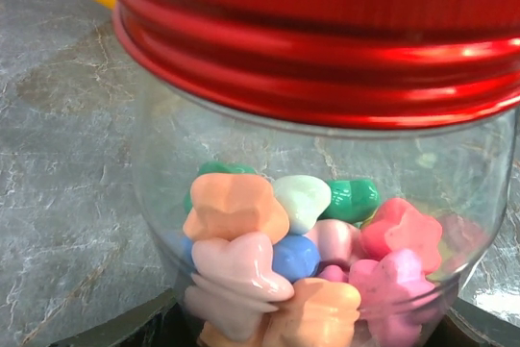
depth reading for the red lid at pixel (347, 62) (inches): 2.1
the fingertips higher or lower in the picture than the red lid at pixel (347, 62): lower
